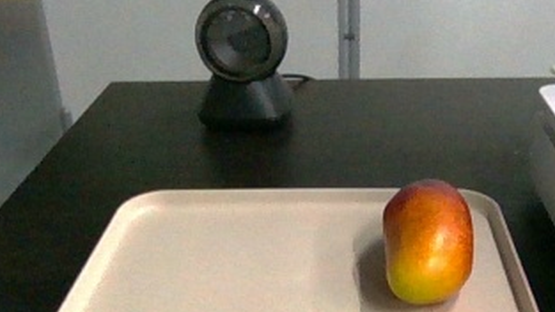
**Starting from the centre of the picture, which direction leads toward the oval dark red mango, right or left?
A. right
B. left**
A. right

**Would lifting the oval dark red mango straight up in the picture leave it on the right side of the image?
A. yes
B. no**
A. yes

